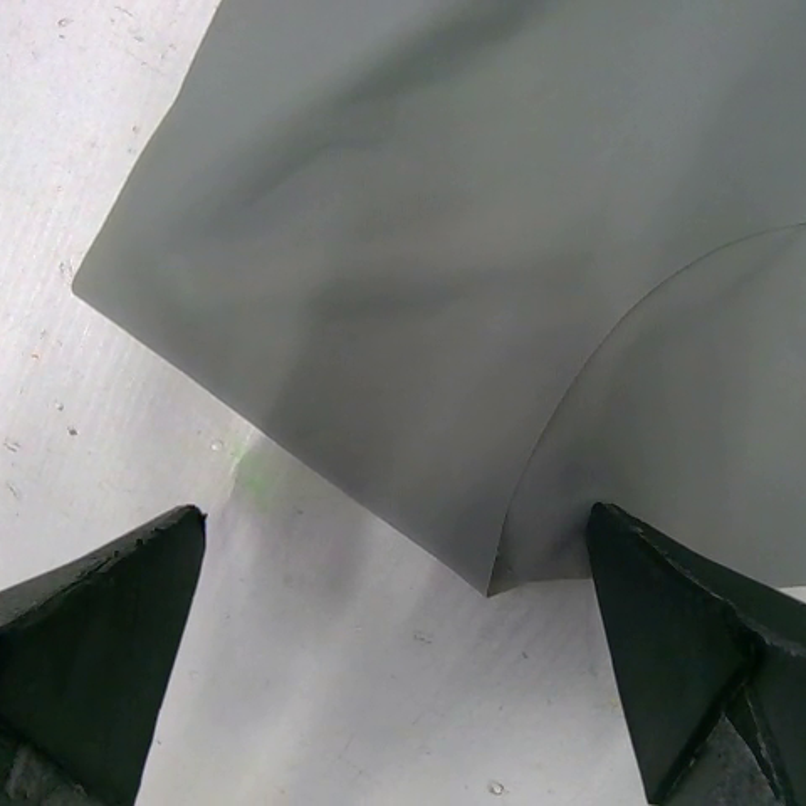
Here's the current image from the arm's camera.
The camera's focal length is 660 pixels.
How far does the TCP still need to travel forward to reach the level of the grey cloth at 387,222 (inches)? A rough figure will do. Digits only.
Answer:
2
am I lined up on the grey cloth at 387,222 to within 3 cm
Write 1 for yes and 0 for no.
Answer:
0
